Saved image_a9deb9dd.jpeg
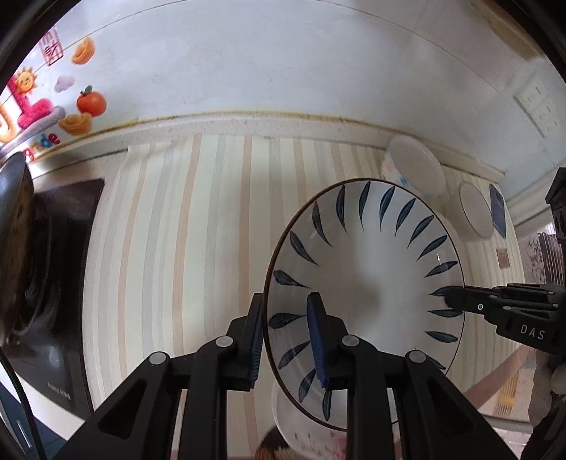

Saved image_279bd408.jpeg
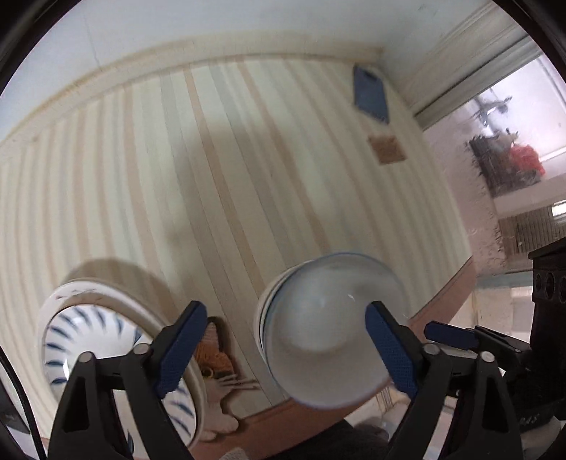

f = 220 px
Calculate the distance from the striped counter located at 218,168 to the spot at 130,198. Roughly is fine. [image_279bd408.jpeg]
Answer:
Estimated: 10cm.
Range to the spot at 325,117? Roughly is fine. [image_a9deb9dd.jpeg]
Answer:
It's 30cm away.
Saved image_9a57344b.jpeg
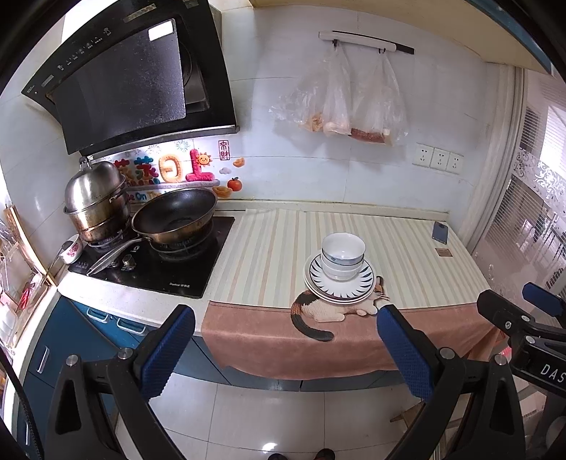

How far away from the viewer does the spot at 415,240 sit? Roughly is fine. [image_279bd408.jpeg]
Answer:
About 28cm.
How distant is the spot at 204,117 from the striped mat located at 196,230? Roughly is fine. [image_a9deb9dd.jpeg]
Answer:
Just about 17cm.
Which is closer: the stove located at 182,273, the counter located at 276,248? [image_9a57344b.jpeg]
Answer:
The stove is nearer the lens.
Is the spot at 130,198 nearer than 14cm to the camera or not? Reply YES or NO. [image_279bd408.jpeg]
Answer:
NO
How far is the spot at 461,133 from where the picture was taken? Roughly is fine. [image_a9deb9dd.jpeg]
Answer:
The camera is 30cm from the spot at 461,133.
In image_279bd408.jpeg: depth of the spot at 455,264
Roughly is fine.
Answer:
Around 30cm.
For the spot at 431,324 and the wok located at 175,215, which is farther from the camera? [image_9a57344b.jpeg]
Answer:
The wok located at 175,215 is more distant.
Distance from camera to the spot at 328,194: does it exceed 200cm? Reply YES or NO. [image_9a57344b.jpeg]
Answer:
NO
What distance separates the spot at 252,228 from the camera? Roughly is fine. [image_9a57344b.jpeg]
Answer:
78cm, roughly.
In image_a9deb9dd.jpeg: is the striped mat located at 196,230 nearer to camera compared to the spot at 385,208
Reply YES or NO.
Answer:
NO
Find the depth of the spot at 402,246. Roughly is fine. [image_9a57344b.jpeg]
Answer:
Estimated at 69cm.
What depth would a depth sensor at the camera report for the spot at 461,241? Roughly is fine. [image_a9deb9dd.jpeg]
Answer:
The spot at 461,241 sits about 31cm away.
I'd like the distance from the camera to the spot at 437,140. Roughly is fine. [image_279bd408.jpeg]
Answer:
About 40cm.
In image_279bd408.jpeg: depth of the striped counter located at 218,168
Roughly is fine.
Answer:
Approximately 22cm.
